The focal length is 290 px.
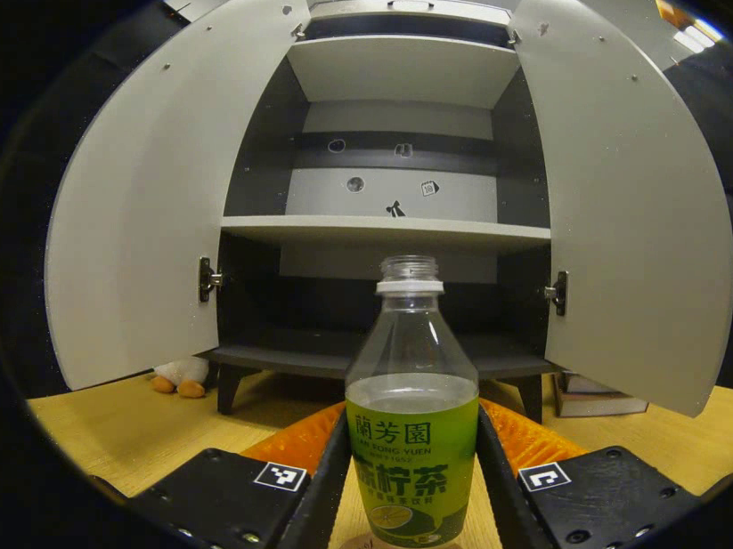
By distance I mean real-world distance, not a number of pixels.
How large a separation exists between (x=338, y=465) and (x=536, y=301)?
0.39m

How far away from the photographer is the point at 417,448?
88 mm

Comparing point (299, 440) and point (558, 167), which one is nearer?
point (299, 440)

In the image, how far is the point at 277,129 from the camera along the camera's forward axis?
48.6 centimetres

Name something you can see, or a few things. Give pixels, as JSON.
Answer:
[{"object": "wooden table", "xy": [113, 423]}]

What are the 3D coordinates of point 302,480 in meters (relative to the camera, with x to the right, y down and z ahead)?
(-0.025, 0.072, 0.067)

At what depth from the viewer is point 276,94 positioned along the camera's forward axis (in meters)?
0.43

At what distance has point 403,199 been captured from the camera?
598 millimetres

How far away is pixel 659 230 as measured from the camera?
0.14 meters

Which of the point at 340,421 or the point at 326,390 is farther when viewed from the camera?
the point at 326,390

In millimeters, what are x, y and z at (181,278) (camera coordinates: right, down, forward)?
(-204, 3, 265)

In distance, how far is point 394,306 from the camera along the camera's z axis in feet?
0.39

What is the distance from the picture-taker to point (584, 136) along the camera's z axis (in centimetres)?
22.1

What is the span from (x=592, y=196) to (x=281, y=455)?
1.166 ft

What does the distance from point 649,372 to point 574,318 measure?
136mm

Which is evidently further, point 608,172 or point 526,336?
point 526,336

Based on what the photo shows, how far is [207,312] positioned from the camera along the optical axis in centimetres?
32.1

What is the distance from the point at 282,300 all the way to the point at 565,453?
0.59 m
